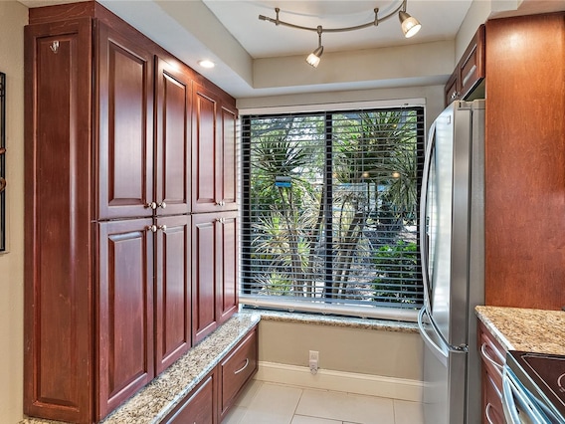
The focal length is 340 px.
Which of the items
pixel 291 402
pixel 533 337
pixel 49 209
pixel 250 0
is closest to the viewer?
pixel 533 337

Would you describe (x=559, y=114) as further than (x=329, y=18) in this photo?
No

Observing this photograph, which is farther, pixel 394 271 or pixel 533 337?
pixel 394 271

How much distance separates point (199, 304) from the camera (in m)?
2.19

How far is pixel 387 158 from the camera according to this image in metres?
2.56

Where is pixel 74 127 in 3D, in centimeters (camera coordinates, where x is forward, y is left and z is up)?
(140, 84, 34)

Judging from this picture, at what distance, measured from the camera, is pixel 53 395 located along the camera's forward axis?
1438mm

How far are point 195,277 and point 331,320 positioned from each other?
1.09 m

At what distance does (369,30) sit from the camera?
2099 mm

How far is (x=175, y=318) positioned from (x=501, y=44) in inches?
85.5

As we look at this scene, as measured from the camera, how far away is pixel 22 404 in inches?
57.5

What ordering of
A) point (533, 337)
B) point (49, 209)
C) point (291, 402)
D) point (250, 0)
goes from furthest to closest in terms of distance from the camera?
point (291, 402) > point (250, 0) > point (49, 209) > point (533, 337)

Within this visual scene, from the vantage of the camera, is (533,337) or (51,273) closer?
(533,337)

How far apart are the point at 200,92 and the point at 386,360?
7.54 feet

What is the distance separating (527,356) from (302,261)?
182cm

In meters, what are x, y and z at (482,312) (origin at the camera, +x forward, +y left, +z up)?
(1.50, -0.91, -0.45)

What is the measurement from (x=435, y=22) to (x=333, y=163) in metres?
1.13

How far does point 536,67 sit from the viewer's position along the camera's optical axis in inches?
60.0

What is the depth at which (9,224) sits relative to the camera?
1.39 m

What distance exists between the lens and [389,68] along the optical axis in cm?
231

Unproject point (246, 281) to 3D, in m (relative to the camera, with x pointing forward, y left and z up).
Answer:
(2.93, 0.31, -0.60)

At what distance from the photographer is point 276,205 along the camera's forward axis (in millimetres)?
2820

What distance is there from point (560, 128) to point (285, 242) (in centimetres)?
190
